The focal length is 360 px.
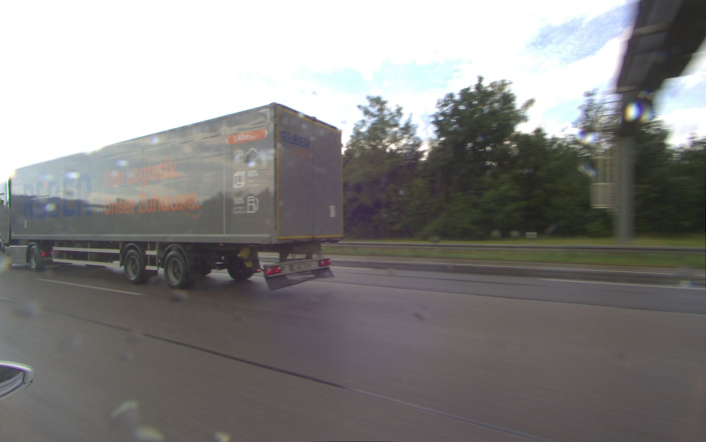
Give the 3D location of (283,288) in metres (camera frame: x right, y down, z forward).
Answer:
(-1.81, 1.52, 9.37)

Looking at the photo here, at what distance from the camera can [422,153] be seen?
116 ft

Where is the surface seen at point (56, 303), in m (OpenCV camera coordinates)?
(-6.18, 1.51, 7.51)

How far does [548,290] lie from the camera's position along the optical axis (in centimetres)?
897

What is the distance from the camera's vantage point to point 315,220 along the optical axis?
23.1ft

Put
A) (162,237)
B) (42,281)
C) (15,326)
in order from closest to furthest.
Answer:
(15,326), (162,237), (42,281)

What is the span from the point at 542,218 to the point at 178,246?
3081cm

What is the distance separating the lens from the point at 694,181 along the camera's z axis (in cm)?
2511

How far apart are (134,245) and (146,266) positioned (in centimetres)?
64

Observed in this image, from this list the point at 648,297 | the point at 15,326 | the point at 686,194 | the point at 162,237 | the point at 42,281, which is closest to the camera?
the point at 15,326

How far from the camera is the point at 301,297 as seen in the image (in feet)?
25.9

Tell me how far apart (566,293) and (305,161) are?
22.2 ft

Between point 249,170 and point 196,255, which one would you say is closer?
point 249,170

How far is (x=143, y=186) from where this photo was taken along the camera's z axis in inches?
395

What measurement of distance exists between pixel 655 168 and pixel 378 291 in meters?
25.8

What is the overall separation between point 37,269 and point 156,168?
729 cm

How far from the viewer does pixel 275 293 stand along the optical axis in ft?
28.0

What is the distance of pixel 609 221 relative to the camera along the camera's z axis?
27.0m

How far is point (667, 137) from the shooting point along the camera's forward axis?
923 inches

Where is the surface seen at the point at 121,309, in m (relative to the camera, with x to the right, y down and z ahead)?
(-4.44, 1.50, 6.92)

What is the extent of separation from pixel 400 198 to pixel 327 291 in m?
25.8

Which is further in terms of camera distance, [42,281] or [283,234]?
[42,281]

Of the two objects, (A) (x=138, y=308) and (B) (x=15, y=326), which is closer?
(B) (x=15, y=326)
